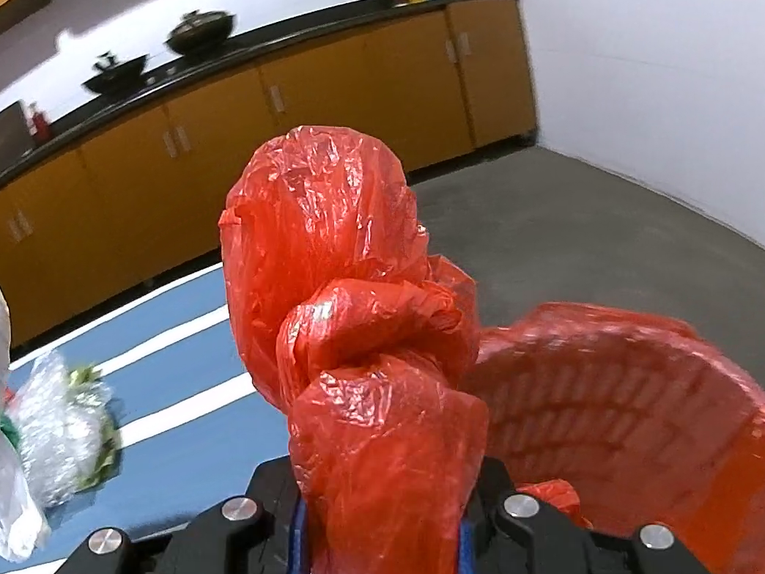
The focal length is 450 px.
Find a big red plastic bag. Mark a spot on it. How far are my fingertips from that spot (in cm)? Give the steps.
Where the fingertips would meet: pixel (385, 433), depth ≈ 12.9 cm
Big red plastic bag: pixel (355, 330), depth ≈ 9.2 cm
Ahead = object depth − fingertip depth = 9.2 − 12.9 = -3.7 cm
Right of the fingertips ≈ -0.7 cm
Down from the fingertips ≈ -3.2 cm
Total distance = √(ahead² + right² + down²) = √((-3.7)² + (-0.7)² + (-3.2)²) = 4.9 cm
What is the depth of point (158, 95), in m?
1.36
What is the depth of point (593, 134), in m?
1.59
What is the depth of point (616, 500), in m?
0.36
